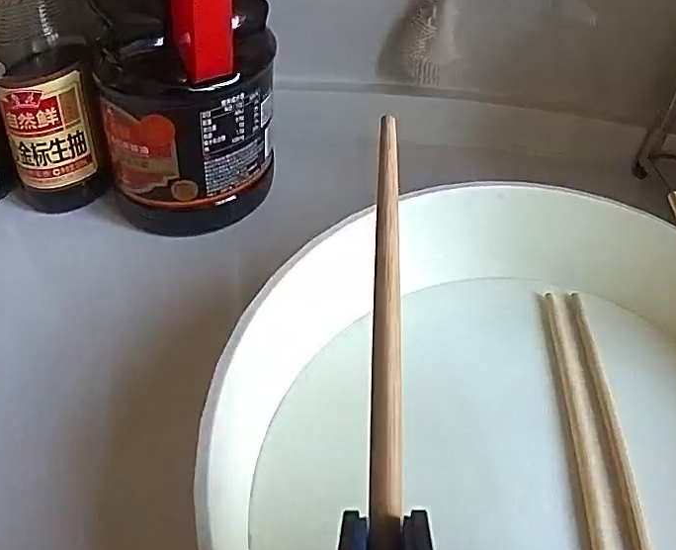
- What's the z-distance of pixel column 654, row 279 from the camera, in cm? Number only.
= 29.2
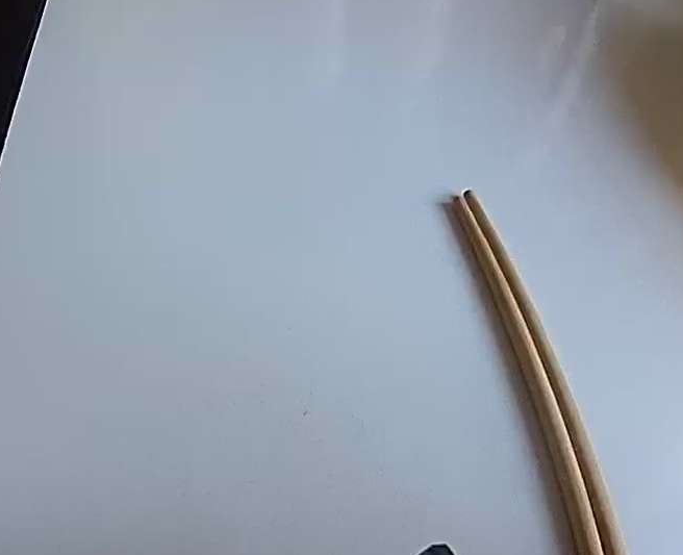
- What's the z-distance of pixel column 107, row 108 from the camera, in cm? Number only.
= 24.9
